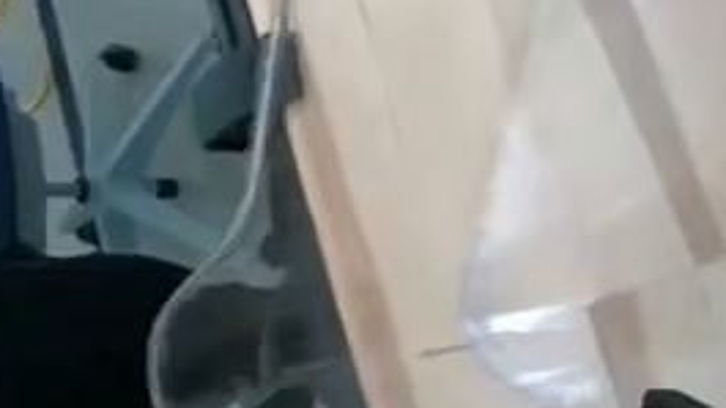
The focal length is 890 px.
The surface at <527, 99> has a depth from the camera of 10.4 in.
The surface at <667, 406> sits 3.8 in from the camera.
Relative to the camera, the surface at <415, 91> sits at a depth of 11.6 in.
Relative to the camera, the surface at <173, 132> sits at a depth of 64.5 in.
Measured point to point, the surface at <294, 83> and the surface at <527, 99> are 4.1 in apart.
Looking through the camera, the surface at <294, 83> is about 13.2 in away.
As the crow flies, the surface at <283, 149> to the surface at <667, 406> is 10.1 in.
